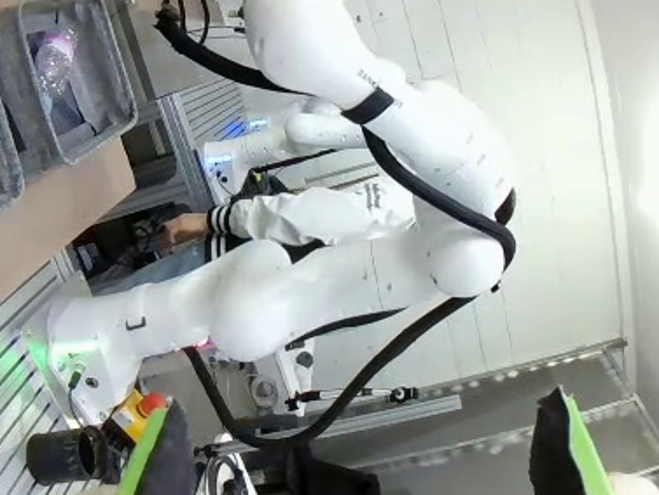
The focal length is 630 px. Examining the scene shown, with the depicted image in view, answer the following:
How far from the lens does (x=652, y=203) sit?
119.72 inches

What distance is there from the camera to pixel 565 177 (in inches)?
142.76

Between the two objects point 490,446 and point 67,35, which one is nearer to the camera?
point 67,35

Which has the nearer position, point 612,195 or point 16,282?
point 16,282

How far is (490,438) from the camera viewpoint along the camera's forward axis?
3.56m

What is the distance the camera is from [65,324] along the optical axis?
949 millimetres

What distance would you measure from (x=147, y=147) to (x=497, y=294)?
96.00 inches

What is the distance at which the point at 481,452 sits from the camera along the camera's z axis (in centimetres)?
348.4

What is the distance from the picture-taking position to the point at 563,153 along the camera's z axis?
357.6 cm

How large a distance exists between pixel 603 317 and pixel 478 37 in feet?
6.55

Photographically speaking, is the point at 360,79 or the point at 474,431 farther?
the point at 474,431

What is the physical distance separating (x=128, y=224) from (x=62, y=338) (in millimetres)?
1733

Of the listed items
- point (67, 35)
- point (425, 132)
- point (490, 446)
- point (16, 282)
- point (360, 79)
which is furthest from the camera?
point (490, 446)

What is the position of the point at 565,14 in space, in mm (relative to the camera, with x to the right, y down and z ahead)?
(1358, -1337, 3307)

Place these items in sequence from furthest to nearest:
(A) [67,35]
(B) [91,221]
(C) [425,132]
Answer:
(B) [91,221], (A) [67,35], (C) [425,132]

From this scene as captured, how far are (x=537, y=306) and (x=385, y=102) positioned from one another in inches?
142.80

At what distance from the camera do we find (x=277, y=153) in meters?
2.12

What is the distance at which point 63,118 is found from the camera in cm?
87.5

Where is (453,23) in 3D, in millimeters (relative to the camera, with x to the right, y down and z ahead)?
(696, -1253, 3355)

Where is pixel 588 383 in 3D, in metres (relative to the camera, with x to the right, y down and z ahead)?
(1.650, 0.866, 3.748)

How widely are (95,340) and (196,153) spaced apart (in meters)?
1.15

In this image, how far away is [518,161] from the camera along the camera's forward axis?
141.94 inches

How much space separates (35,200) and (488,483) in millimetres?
3095
